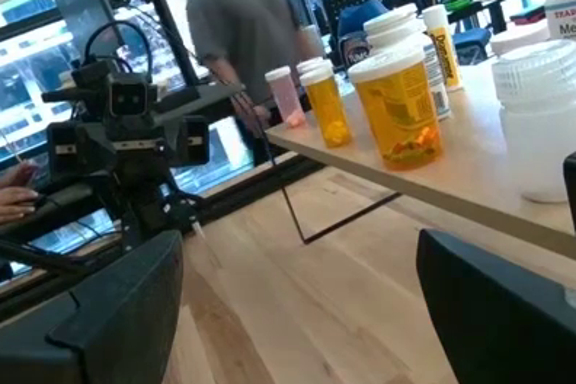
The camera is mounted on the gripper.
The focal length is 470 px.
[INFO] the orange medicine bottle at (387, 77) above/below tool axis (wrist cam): 7 millimeters up
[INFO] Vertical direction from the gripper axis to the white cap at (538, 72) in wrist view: up
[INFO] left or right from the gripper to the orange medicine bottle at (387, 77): right
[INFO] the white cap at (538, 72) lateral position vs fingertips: 96 millimeters to the right
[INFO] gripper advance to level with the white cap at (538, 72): 87 millimeters
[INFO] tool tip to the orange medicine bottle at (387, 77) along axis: 182 millimeters
